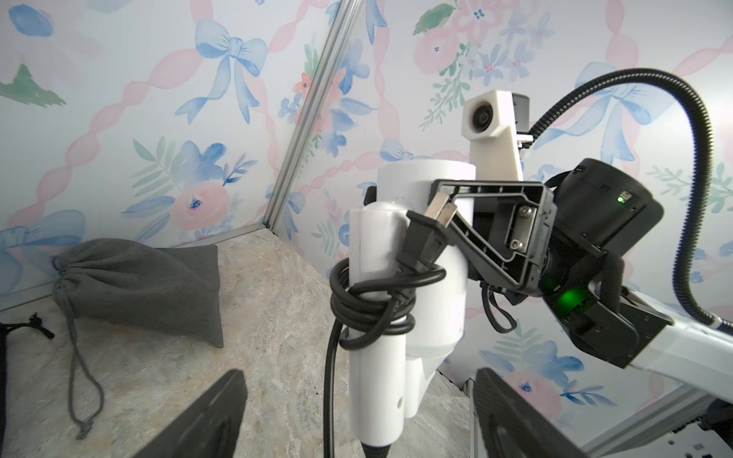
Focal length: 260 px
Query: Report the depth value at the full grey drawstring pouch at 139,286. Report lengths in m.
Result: about 0.370 metres
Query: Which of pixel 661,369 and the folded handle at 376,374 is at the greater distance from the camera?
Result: pixel 661,369
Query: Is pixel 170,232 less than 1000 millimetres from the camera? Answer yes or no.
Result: yes
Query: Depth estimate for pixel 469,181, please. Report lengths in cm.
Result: about 15.7 centimetres
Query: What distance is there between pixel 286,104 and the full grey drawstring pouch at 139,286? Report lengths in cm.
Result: about 46.2 centimetres
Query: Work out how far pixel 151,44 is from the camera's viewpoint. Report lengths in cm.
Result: about 34.9 centimetres
